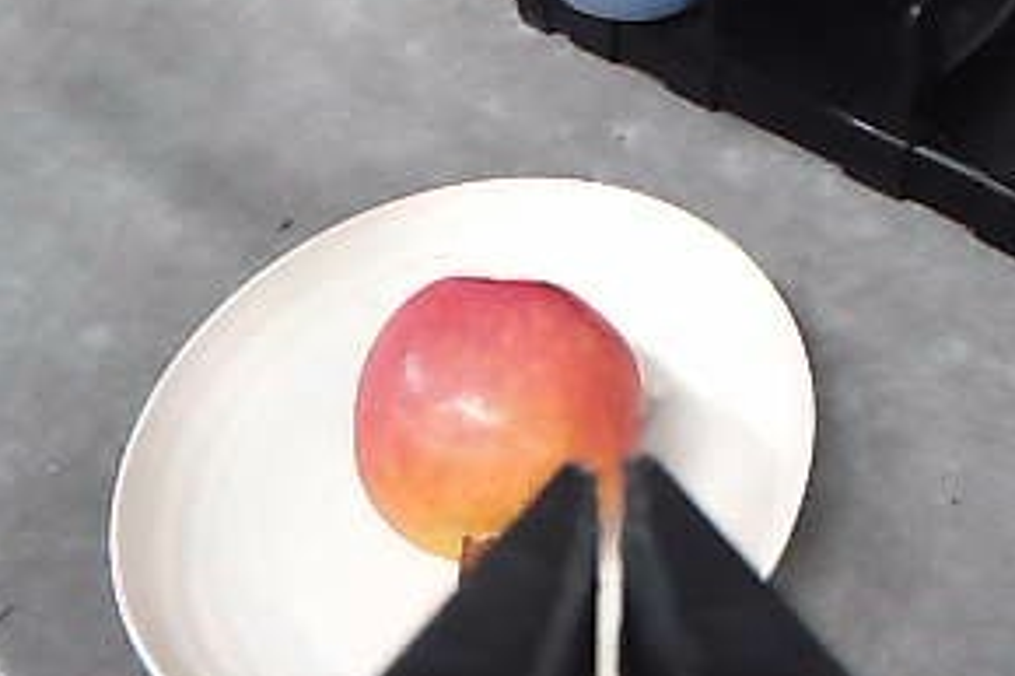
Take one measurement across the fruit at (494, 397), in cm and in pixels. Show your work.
True span ≈ 7.6 cm
Edges: (359, 469), (619, 331)
Span in the image = √((619 − 359)² + (469 − 331)²) = 294 px
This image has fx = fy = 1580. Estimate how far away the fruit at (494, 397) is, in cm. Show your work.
Distance from the camera = focal length × true span / span in the image = 1580 × 7.6 / 294 = 40.8 cm
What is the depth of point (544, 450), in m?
0.396
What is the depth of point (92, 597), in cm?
45.8
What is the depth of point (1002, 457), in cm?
44.1
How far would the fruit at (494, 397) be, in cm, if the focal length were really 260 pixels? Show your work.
Distance from the camera = focal length × true span / span in the image = 260 × 7.6 / 294 = 6.7 cm
